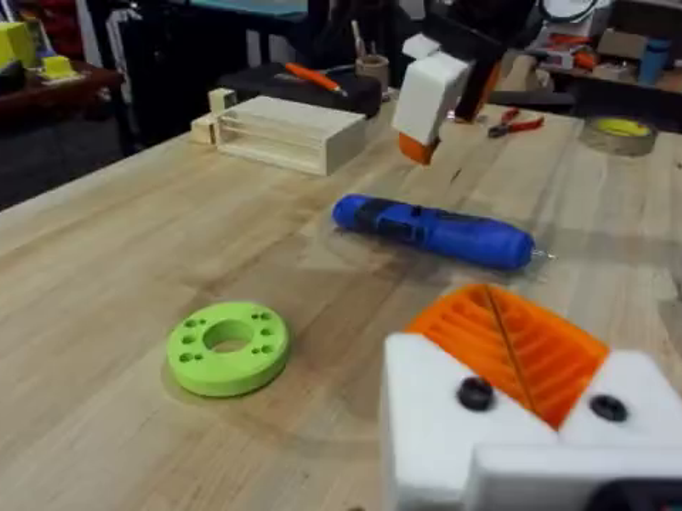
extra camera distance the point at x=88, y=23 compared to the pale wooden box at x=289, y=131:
3029 millimetres
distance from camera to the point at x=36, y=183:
2711 millimetres
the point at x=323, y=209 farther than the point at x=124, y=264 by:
96 millimetres
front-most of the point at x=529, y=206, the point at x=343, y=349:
the point at x=343, y=349
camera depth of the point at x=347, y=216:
542 millimetres
